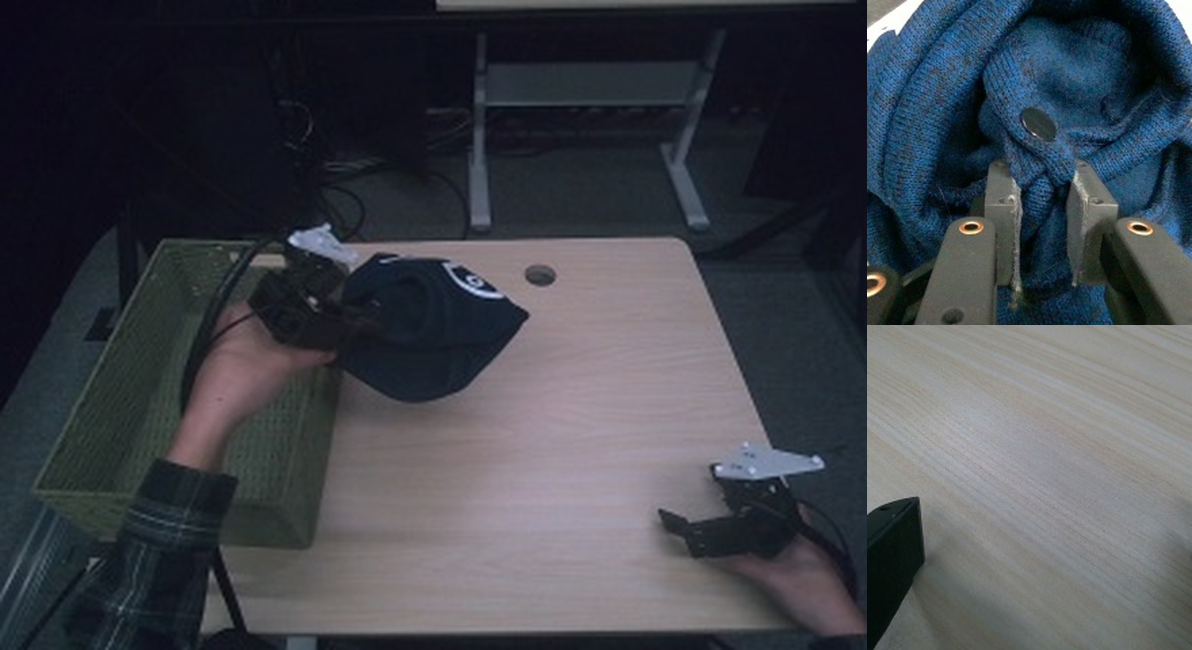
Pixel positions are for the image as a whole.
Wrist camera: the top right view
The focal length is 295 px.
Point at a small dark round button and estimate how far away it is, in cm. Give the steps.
Location: (1036, 125)
Endpoints: (1022, 112), (1055, 135)
Apparent span = sqrt((1055 - 1022)^2 + (135 - 112)^2) = 40 px
Real span ≈ 1.2 cm
Depth = focal length * real span / apparent span = 295 * 1.2 / 40 = 8.8 cm
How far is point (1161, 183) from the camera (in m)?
0.117
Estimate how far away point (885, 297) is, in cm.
5.2
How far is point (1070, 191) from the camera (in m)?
0.089
